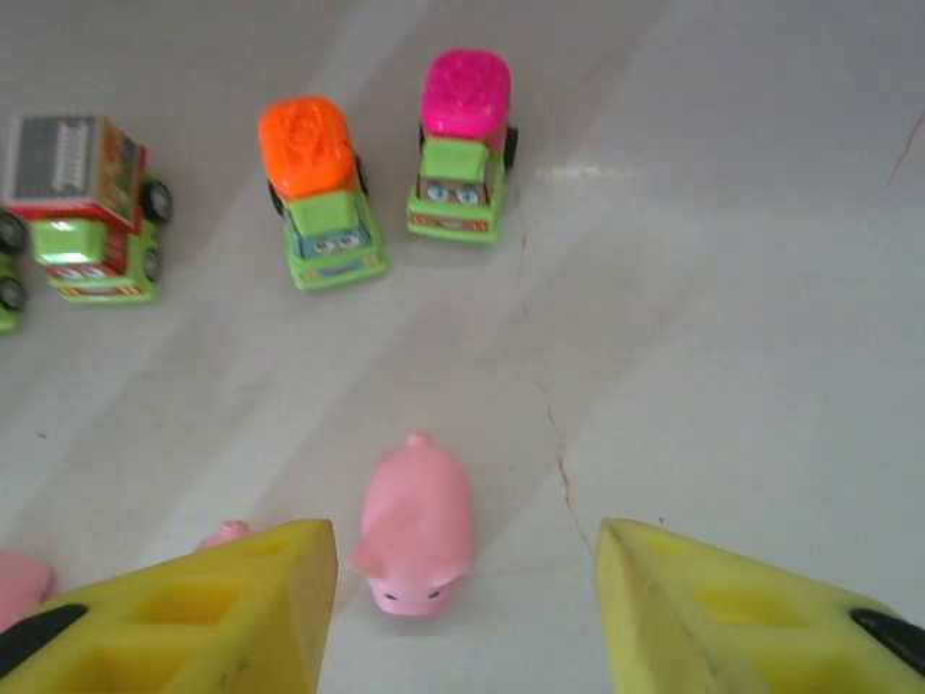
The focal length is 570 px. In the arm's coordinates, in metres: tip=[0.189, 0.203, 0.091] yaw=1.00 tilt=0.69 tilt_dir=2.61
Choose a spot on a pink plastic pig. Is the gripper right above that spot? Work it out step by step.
Pink plastic pig: pixel (412, 555)
Going straight down, the gripper lands at: (475, 521)
Error right in the picture ≈ -0.016 m
Error up in the picture ≈ -0.008 m
Picture right, in the arm's axes = (cos(yaw), sin(yaw)) = (cos(1.00), sin(1.00)) = (0.540, 0.841)
Picture up, in the arm's axes = (-sin(yaw), cos(yaw)) = (-0.841, 0.540)
Move = error right × picture right + error up × picture up = -0.016 × (0.540, 0.841) + (-0.008) × (-0.841, 0.540) = (-0.002, -0.018) m
Goal = tip + move = (0.189, 0.203) + (-0.002, -0.018) = (0.187, 0.185) m
Length of the move = √((-0.002)² + (-0.018)²) = 0.018 m
Lined up (within 0.02 m)? 0.018 < 0.02, so yes
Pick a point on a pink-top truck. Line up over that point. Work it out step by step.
Pink-top truck: pixel (467, 136)
Going straight down, the gripper lands at: (475, 521)
Error right in the picture ≈ -0.002 m
Error up in the picture ≈ 0.107 m
Picture right, in the arm's axes = (cos(yaw), sin(yaw)) = (cos(1.00), sin(1.00)) = (0.540, 0.841)
Picture up, in the arm's axes = (-sin(yaw), cos(yaw)) = (-0.841, 0.540)
Move = error right × picture right + error up × picture up = -0.002 × (0.540, 0.841) + 0.107 × (-0.841, 0.540) = (-0.091, 0.056) m
Goal = tip + move = (0.189, 0.203) + (-0.091, 0.056) = (0.098, 0.259) m
Length of the move = √((-0.091)² + 0.056²) = 0.107 m
Lined up before the move (within 0.02 m)? 0.107 ≥ 0.02, so no
